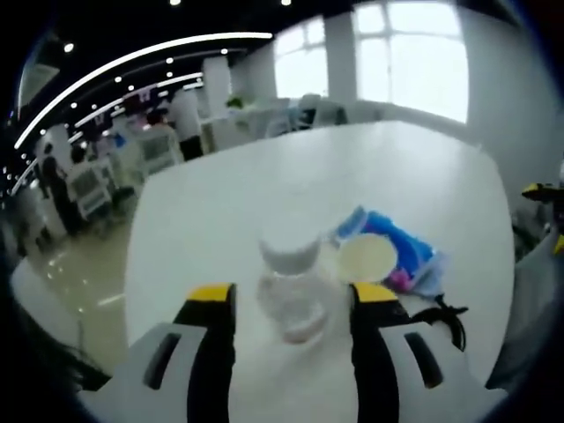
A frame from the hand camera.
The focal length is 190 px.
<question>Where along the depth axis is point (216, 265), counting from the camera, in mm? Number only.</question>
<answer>290</answer>
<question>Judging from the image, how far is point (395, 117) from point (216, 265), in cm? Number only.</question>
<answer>281.9</answer>
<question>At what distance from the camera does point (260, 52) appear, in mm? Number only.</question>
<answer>3760</answer>
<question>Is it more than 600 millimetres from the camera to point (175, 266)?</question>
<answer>No</answer>
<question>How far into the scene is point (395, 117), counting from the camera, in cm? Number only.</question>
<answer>213.9</answer>
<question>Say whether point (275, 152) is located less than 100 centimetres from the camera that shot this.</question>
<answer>Yes</answer>
